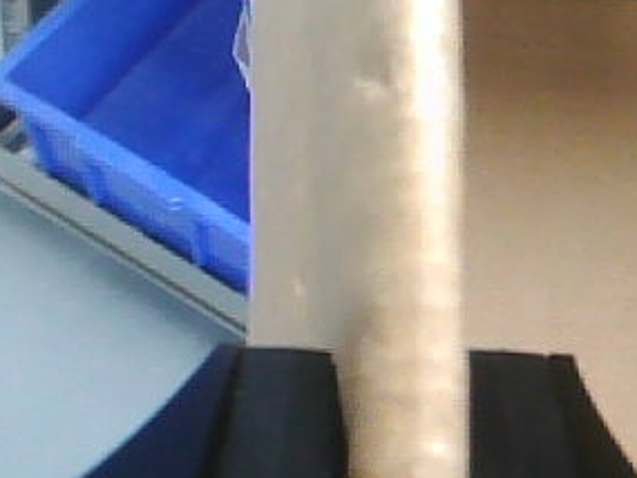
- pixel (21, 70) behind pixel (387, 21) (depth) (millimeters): 932
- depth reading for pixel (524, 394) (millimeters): 102
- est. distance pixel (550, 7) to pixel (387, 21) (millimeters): 267
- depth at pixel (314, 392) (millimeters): 102
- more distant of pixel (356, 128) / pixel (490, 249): pixel (490, 249)
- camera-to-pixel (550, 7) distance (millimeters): 355
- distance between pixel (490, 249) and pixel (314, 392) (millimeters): 236
